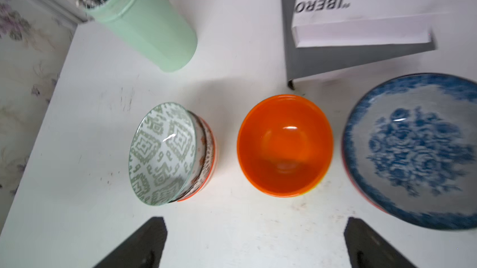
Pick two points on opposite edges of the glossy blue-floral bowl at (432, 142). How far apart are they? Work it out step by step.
Physical span ≈ 11.7 cm
Edge pixels: (431, 73), (431, 227)
Apparent span = 227 − 73 = 154 px
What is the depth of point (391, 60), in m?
0.242
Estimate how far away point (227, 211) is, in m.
0.279
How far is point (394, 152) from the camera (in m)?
0.200
